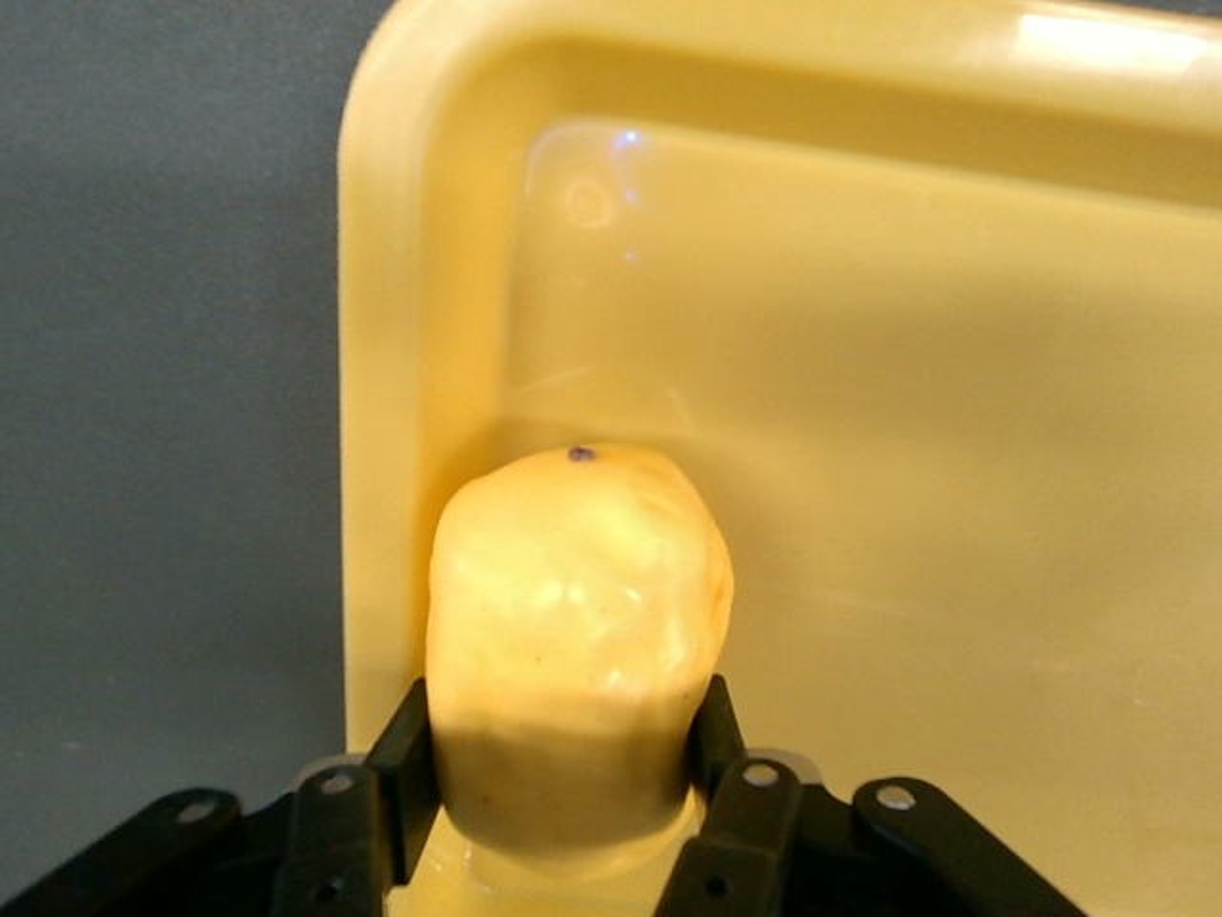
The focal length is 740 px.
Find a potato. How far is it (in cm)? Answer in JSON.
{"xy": [583, 577], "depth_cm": 12.2}
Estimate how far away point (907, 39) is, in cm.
11.4
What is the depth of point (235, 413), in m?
0.164
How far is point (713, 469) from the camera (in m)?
0.161
